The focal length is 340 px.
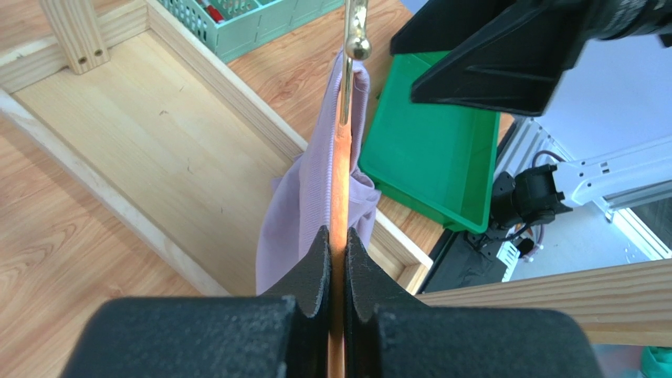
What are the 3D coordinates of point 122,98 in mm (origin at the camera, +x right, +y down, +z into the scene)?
(-298, -128, 462)

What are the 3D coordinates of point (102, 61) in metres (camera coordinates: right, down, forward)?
(-0.327, -0.179, 0.462)

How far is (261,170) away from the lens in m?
0.505

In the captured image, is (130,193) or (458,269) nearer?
(130,193)

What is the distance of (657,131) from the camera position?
2.253 feet

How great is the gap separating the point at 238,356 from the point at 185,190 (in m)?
0.467

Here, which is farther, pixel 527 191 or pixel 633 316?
pixel 527 191

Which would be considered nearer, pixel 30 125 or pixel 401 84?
pixel 30 125

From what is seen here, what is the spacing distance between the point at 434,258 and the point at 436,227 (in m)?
0.055

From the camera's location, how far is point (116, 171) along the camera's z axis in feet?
1.405

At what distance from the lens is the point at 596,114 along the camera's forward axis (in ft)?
2.402

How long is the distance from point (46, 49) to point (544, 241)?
862 millimetres

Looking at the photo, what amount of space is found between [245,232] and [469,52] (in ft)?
1.204

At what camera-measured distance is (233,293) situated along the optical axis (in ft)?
1.426

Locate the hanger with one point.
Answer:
[339,181]

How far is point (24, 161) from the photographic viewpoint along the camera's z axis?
1.311 feet

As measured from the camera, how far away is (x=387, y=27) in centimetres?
72.8

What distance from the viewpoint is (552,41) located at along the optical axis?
18.5 centimetres
